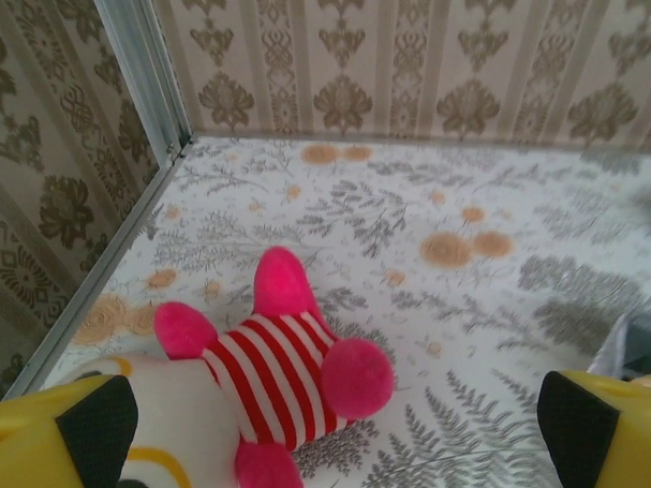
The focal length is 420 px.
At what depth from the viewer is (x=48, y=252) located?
0.366 m

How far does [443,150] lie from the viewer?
1.479ft

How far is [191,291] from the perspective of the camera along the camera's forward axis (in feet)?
1.098

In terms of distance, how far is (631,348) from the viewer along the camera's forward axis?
222mm

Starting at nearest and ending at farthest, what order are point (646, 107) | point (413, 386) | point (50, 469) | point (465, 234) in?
1. point (50, 469)
2. point (413, 386)
3. point (465, 234)
4. point (646, 107)

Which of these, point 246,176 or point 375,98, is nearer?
point 246,176

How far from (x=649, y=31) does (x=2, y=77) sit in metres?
0.556

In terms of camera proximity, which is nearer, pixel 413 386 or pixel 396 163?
pixel 413 386

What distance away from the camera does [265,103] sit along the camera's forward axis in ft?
1.631

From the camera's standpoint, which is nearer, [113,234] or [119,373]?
[119,373]

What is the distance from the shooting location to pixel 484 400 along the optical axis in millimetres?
263

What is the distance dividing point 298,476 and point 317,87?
399 mm

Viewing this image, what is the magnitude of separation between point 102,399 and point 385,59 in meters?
0.436

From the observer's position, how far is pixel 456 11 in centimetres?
39.6

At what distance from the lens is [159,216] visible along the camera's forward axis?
0.400 metres

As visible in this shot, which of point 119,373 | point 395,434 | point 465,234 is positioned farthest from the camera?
point 465,234

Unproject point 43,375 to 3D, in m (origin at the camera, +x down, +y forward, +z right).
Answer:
(0.095, 0.301, -0.204)

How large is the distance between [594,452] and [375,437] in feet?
0.638

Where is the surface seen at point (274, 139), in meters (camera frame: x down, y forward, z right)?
(-0.120, 0.481, -0.059)

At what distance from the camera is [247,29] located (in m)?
0.437

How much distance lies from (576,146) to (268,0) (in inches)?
14.80

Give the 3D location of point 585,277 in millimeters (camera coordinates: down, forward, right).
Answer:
(26, 326, 205)

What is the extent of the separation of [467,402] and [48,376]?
0.283m
